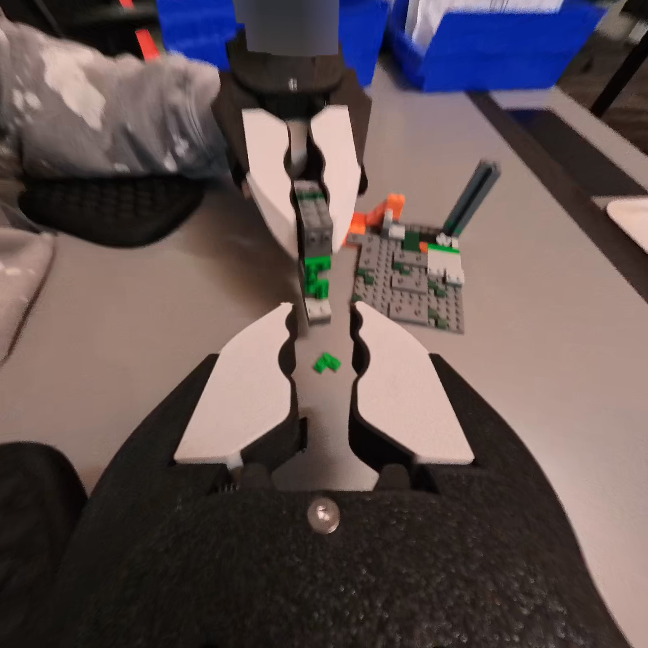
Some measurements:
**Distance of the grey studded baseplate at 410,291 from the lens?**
approx. 0.245 metres

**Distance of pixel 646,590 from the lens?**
approx. 0.146 metres

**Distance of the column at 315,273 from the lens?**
approx. 0.170 metres

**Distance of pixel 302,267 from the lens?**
approx. 0.179 metres

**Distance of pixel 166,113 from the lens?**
approx. 0.245 metres

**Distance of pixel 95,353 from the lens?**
approx. 0.207 metres

